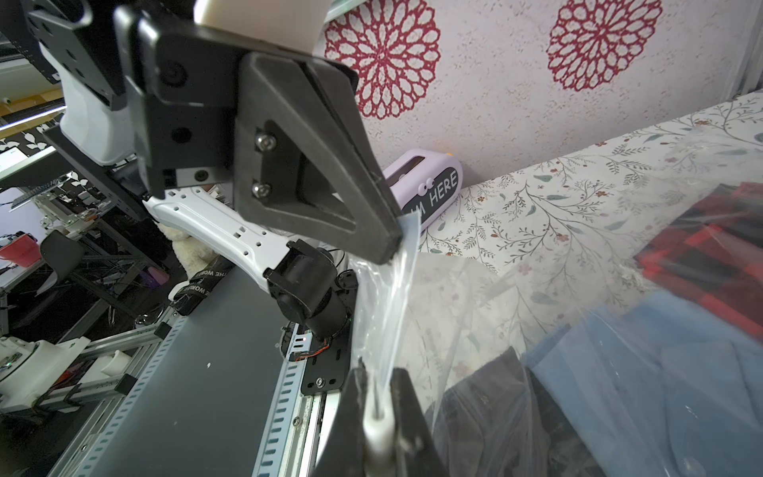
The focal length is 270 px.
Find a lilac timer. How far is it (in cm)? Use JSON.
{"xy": [425, 176], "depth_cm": 48.2}
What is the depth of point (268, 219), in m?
0.116
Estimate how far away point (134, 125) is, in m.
0.101
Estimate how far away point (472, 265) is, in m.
0.422
